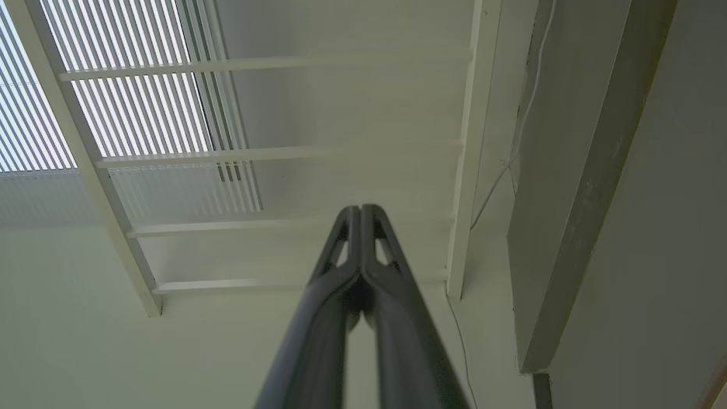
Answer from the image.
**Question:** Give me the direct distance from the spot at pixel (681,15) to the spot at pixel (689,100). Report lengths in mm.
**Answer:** 124

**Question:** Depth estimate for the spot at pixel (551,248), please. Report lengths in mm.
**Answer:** 841

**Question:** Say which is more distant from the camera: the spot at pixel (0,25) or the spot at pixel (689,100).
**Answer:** spot at pixel (0,25)

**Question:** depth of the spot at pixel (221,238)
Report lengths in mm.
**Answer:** 1088

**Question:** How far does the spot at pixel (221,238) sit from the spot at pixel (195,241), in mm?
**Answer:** 75

